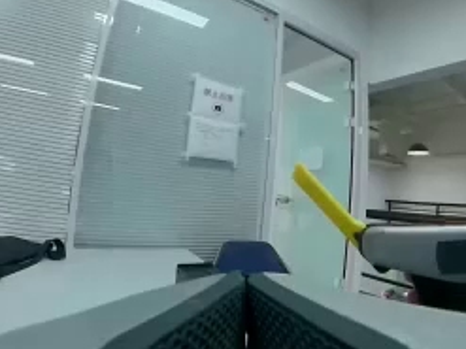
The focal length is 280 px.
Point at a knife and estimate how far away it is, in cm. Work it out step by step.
Location: (329, 202)
Endpoints: (295, 172), (359, 236)
Size in the image = √((359 − 295)² + (236 − 172)²) = 91 px
Actual size ≈ 6.4 cm
Depth = focal length × actual size / size in the image = 280 × 6.4 / 91 = 19.7 cm
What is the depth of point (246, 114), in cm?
169.1
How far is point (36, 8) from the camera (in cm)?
112.2
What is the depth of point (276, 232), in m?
1.763
